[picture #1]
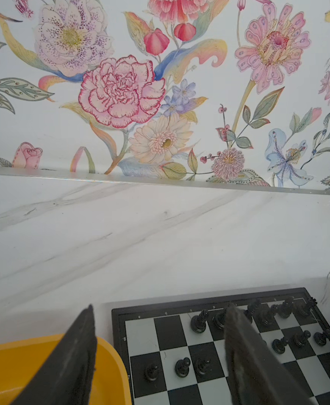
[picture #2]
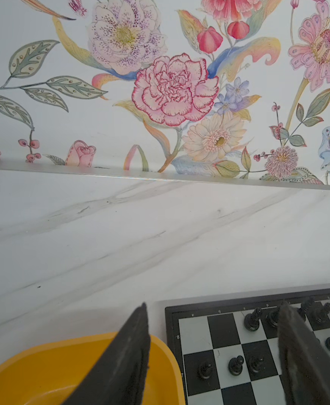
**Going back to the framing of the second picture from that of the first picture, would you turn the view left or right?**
left

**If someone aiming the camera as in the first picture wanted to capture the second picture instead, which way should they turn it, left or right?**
left

